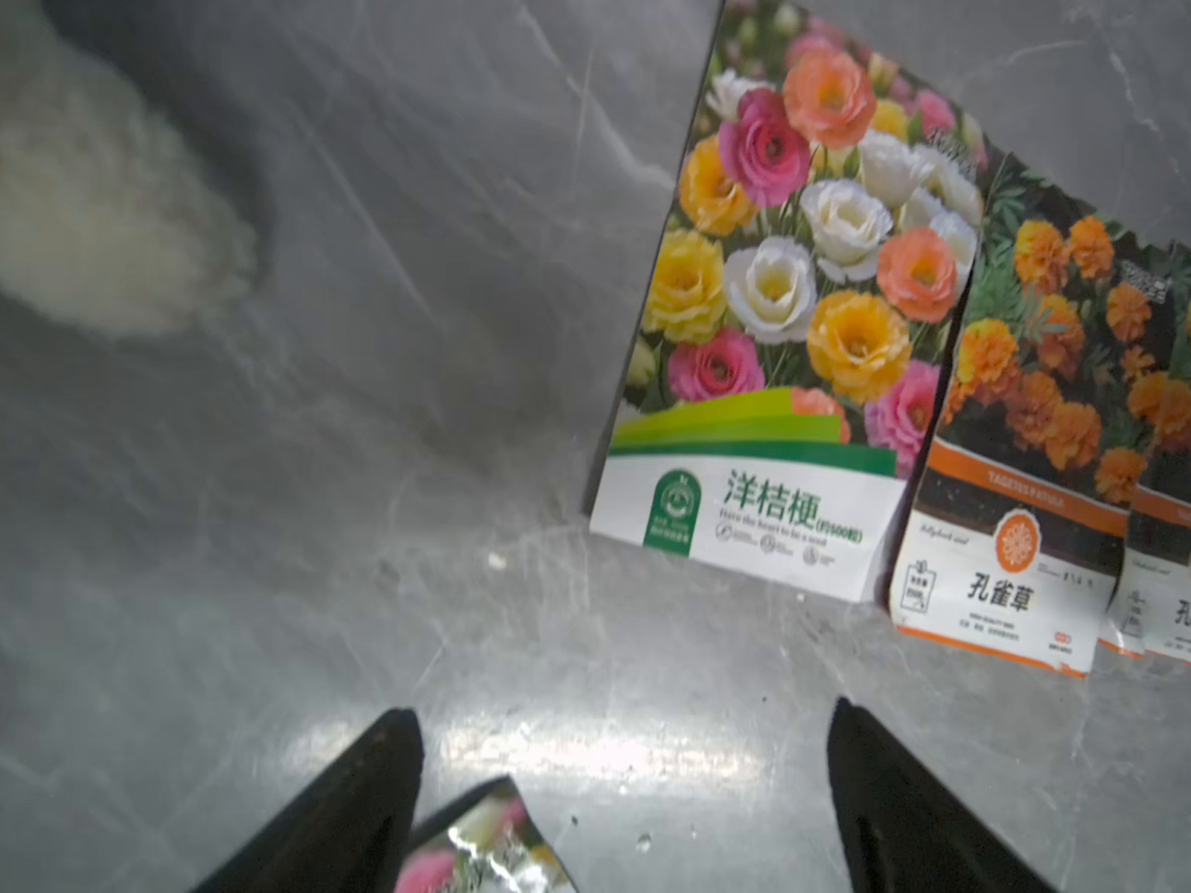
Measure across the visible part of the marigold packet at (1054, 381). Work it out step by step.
Physical size ≈ 18.0 cm
Opposite edges: (985, 650), (1097, 215)
Size in pixels = √((1097 - 985)² + (650 - 215)²) = 449 px
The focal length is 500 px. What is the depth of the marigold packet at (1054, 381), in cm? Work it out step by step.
Depth = focal length × physical size / size in pixels = 500 × 18.0 / 449 = 20.0 cm
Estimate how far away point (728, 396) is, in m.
0.17
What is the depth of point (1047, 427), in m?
0.21
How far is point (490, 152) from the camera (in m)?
0.15
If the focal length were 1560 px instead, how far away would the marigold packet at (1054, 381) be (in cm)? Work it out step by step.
Depth = focal length × physical size / size in pixels = 1560 × 18.0 / 449 = 62.5 cm
